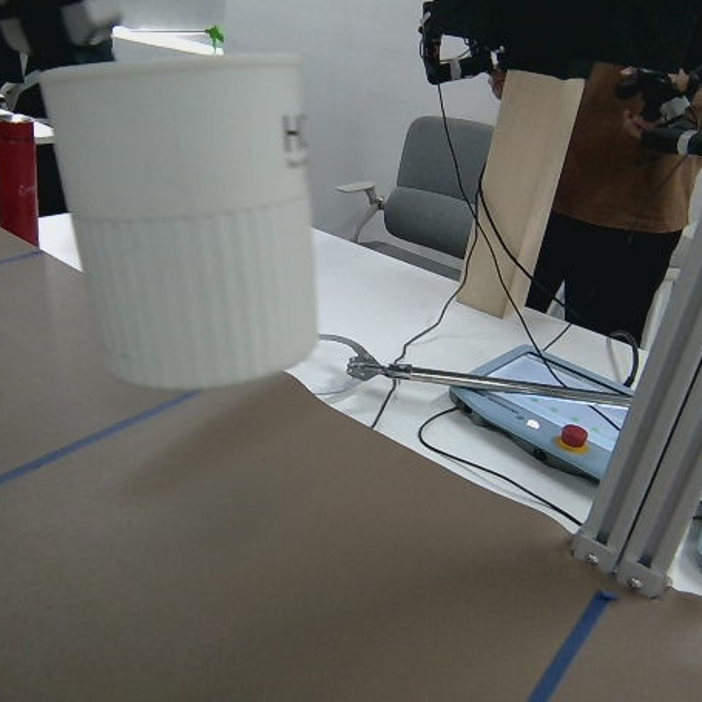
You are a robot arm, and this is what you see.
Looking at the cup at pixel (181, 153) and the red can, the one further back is the red can.
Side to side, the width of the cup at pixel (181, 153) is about 3.1 inches.
